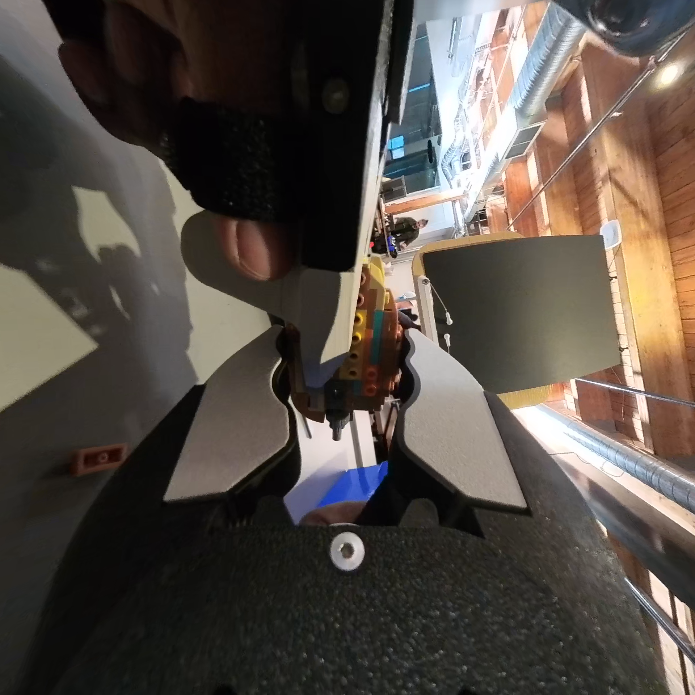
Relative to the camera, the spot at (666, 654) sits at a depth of 341 cm.
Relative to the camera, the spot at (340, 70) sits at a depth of 6 cm.
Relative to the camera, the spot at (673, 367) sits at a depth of 279 cm.
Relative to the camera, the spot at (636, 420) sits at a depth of 344 cm.
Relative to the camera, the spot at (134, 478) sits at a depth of 6 cm.
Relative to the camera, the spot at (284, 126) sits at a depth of 7 cm.
